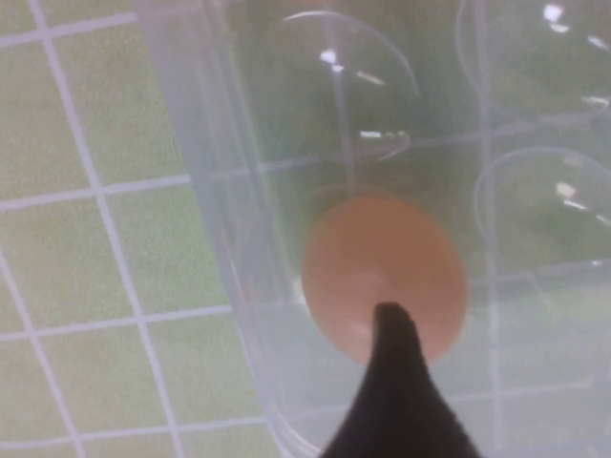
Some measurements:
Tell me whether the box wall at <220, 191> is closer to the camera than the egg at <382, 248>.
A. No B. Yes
A
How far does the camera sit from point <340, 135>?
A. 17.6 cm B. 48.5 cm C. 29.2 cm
A
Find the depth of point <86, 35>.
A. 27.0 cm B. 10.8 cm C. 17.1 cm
C
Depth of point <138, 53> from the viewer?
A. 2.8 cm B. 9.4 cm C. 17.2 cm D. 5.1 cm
C
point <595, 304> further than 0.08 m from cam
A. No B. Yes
B
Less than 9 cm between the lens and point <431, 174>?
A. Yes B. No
B
